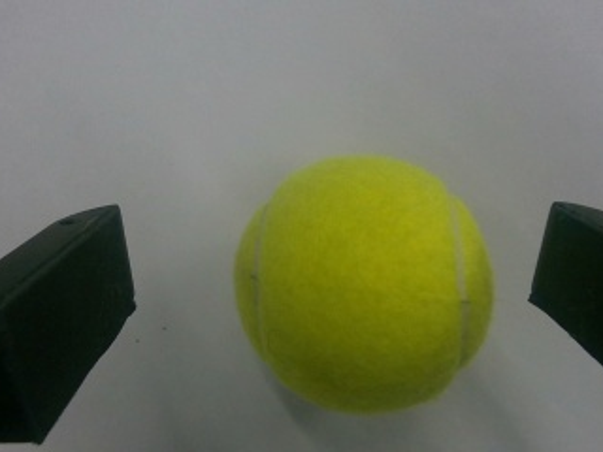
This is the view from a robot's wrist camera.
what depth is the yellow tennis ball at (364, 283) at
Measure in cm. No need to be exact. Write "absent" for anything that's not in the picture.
8 cm from the camera.

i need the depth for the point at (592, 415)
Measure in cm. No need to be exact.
It's 13 cm away.

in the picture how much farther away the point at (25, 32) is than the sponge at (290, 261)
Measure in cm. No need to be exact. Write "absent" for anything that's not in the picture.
absent

